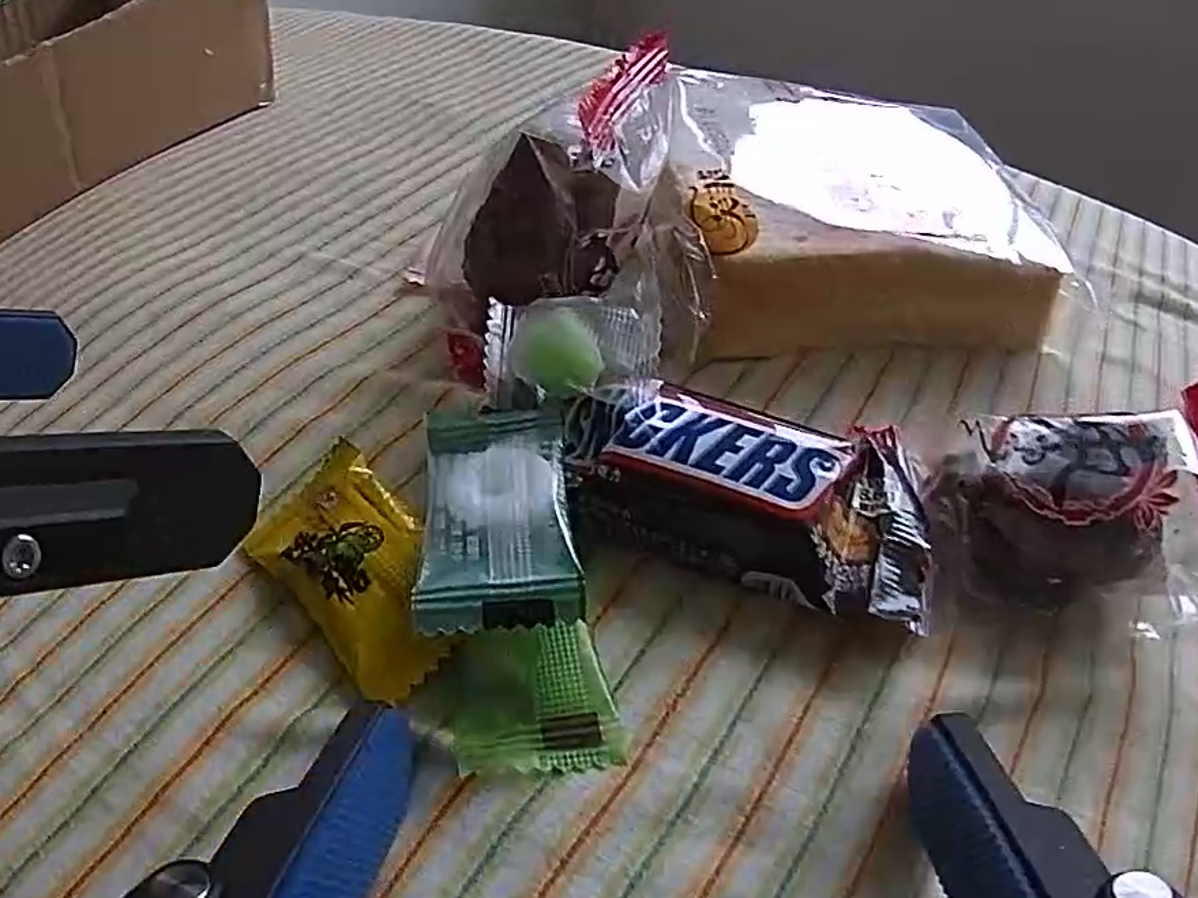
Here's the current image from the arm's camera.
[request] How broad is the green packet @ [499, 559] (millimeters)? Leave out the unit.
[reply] 23
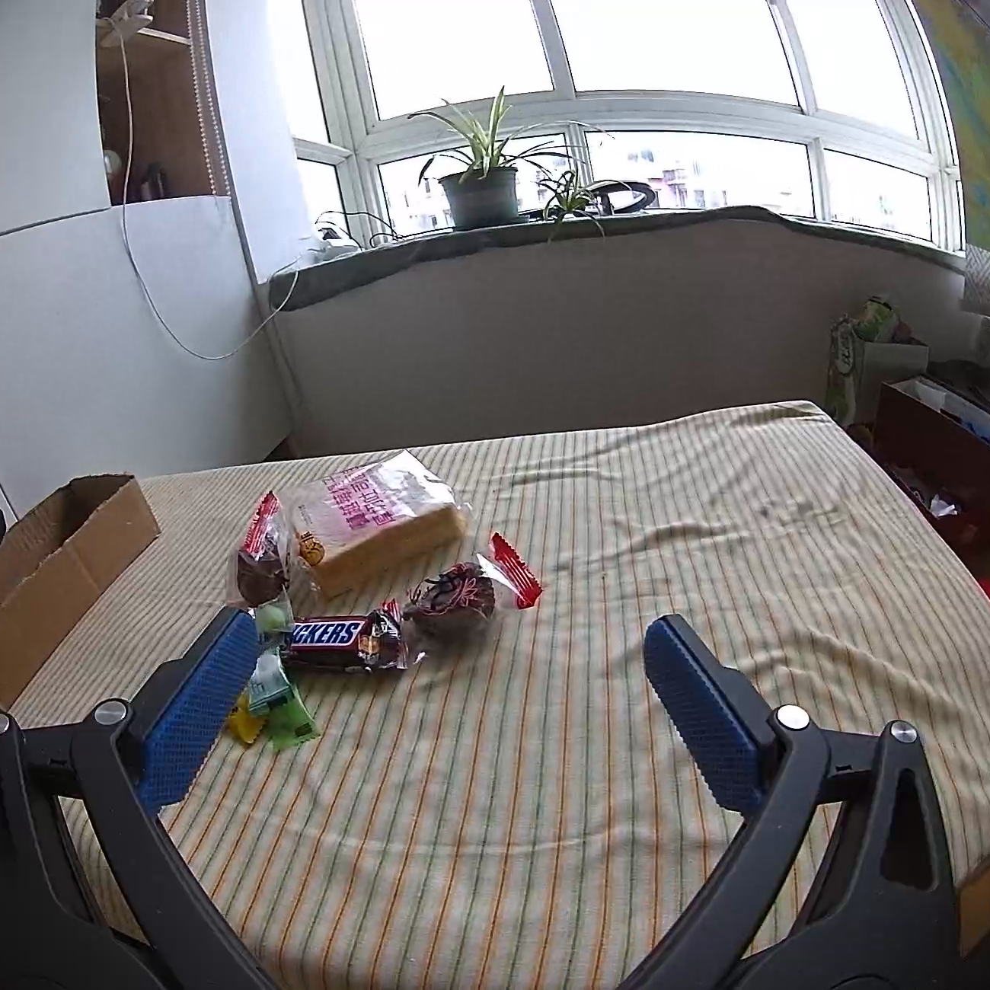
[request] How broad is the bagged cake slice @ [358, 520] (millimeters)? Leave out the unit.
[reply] 106
